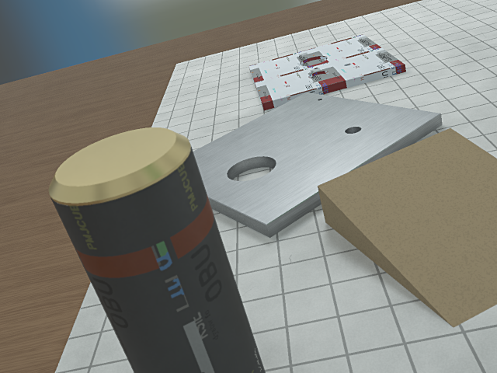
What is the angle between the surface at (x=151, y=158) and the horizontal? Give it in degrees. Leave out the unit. 1
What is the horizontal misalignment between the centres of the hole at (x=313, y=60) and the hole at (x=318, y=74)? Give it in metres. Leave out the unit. 0.06
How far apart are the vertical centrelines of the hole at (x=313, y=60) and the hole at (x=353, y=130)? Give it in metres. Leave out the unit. 0.24
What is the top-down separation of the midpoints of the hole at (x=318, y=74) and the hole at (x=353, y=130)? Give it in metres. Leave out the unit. 0.18
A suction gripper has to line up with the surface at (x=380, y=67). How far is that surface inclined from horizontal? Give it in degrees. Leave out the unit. 2
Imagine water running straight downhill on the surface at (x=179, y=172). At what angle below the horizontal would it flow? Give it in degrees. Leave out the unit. 90
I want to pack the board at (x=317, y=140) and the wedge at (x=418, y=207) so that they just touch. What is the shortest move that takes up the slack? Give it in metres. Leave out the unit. 0.02
